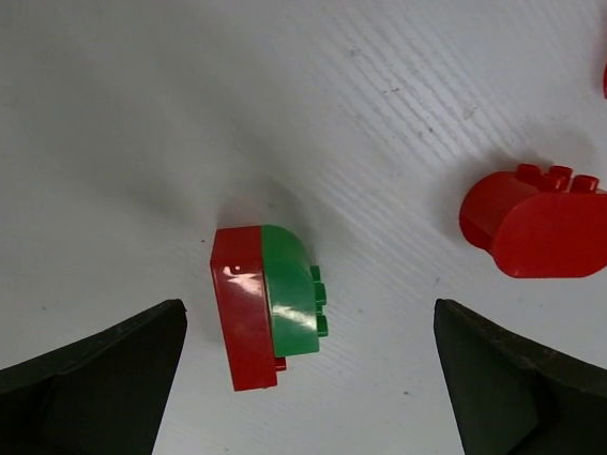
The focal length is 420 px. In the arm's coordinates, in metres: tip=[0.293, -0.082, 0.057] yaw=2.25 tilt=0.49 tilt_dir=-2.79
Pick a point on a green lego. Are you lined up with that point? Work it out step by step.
Green lego: at (297, 297)
Spot straight below the gripper: (301, 289)
Offset right in the image: about -0.002 m
Offset up in the image: about -0.004 m
Image right, in the arm's axes = (cos(yaw), sin(yaw)) = (cos(2.25), sin(2.25)) = (-0.628, 0.778)
Image up, in the arm's axes = (-sin(yaw), cos(yaw)) = (-0.778, -0.628)
Move = offset right * image right + offset up * image up = -0.002 * (-0.628, 0.778) + (-0.004) * (-0.778, -0.628) = (0.004, 0.001) m
Target = tip + move = (0.293, -0.082) + (0.004, 0.001) = (0.297, -0.081) m
Length of the move = sqrt(0.004^2 + 0.001^2) = 0.004 m
Lined up (within 0.02 m)? 0.004 < 0.02, so yes
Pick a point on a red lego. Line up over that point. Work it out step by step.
Red lego: at (547, 225)
Spot straight below the gripper: (301, 289)
Offset right in the image: about 0.100 m
Offset up in the image: about 0.021 m
Image right, in the arm's axes = (cos(yaw), sin(yaw)) = (cos(2.25), sin(2.25)) = (-0.628, 0.778)
Image up, in the arm's axes = (-sin(yaw), cos(yaw)) = (-0.778, -0.628)
Move = offset right * image right + offset up * image up = 0.100 * (-0.628, 0.778) + 0.021 * (-0.778, -0.628) = (-0.079, 0.065) m
Target = tip + move = (0.293, -0.082) + (-0.079, 0.065) = (0.214, -0.017) m
Length of the move = sqrt((-0.079)^2 + 0.065^2) = 0.102 m
Lined up before moving (within 0.02 m)? 0.102 >= 0.02, so no
